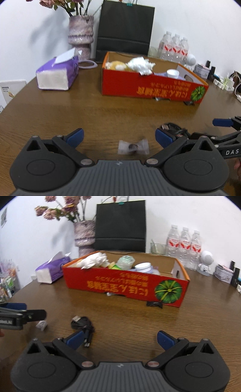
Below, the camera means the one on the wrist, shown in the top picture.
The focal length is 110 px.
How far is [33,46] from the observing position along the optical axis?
500 mm

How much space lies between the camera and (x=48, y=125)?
17.6 cm

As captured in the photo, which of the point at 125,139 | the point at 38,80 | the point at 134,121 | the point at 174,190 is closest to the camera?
the point at 174,190

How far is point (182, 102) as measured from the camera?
297mm

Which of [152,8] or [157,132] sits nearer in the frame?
[157,132]

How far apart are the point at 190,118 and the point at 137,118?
0.469 feet

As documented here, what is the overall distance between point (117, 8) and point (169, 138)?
0.541 metres

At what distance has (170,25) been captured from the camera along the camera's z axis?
0.510 m

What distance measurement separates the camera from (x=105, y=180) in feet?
0.145

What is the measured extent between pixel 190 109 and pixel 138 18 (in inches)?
17.35

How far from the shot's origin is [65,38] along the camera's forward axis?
51.8cm

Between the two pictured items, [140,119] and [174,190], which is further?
[140,119]

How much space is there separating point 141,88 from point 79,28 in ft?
1.310

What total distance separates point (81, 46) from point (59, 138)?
0.500 meters

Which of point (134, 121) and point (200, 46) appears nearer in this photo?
point (134, 121)

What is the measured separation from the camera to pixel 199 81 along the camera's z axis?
313 millimetres

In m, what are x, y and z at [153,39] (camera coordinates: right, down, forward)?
(0.197, -0.366, 0.566)

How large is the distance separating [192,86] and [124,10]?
1.423 feet

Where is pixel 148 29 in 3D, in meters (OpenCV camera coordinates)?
(0.132, -0.337, 0.435)

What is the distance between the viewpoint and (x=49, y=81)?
25.5cm

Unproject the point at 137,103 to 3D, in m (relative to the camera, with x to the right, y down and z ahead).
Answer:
(0.042, 0.006, 0.267)

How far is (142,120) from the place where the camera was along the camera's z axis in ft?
0.721

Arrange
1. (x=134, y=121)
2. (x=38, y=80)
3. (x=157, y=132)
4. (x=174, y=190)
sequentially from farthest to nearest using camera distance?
(x=38, y=80), (x=134, y=121), (x=157, y=132), (x=174, y=190)
